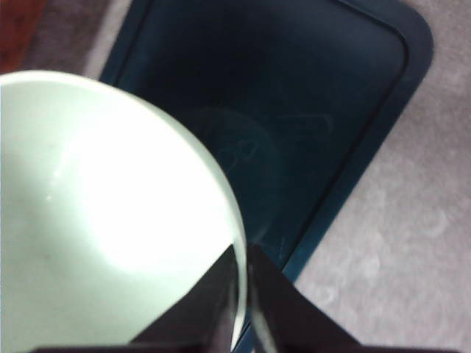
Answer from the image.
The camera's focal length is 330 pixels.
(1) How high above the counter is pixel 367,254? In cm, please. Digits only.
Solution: 0.0
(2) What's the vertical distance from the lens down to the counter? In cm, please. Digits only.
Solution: 19.2
